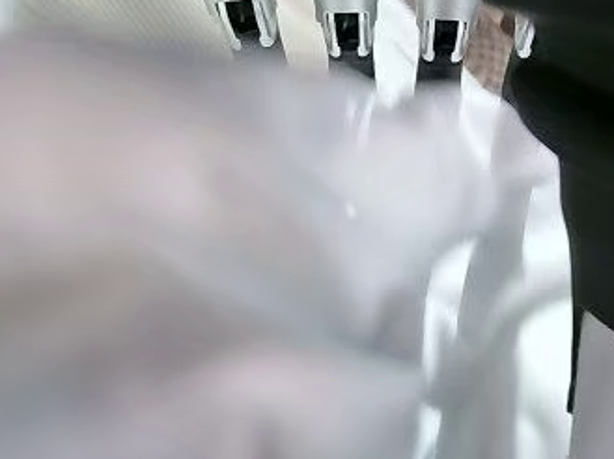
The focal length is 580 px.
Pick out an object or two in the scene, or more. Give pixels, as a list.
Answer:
- white cloth (150,314)

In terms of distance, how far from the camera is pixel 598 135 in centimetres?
5.1

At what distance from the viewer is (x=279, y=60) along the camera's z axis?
5.72 inches

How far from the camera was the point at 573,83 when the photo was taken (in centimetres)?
5.4

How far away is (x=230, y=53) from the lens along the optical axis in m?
0.144

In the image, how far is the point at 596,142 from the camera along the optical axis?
52 millimetres

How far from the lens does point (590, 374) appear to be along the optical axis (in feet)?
0.220

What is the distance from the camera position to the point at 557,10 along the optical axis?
0.051 meters
